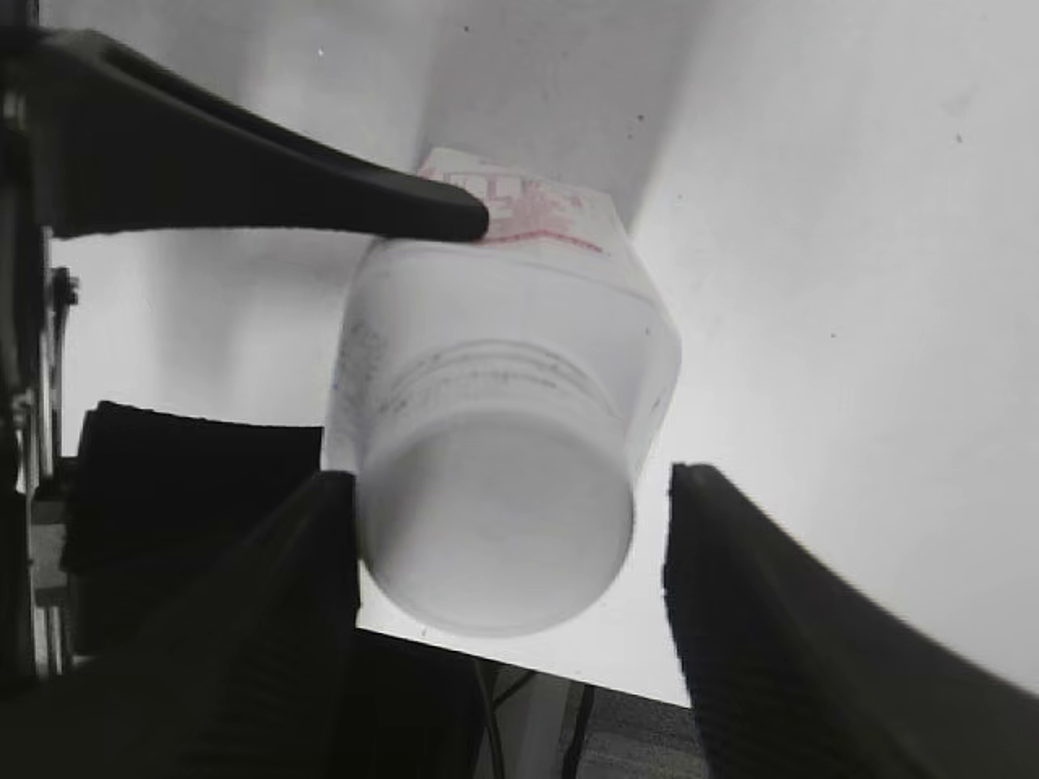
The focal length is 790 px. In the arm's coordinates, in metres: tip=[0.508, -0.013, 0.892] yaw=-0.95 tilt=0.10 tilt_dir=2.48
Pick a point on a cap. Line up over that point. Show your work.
Cap: at (497, 521)
Where the gripper would land: (515, 527)
Offset right in the image ≈ -0.001 m
Offset up in the image ≈ 0.011 m
Image right, in the arm's axes = (cos(yaw), sin(yaw)) = (cos(-0.95), sin(-0.95)) = (0.582, -0.813)
Image up, in the arm's axes = (-sin(yaw), cos(yaw)) = (0.813, 0.582)
Move = offset right · image right + offset up · image up = -0.001 · (0.582, -0.813) + 0.011 · (0.813, 0.582) = (0.008, 0.007) m
Goal = tip + move = (0.508, -0.013) + (0.008, 0.007) = (0.516, -0.006) m
Length of the move = √(0.008² + 0.007²) = 0.011 m
Lined up already (within 0.02 m)? 0.011 < 0.02, so yes
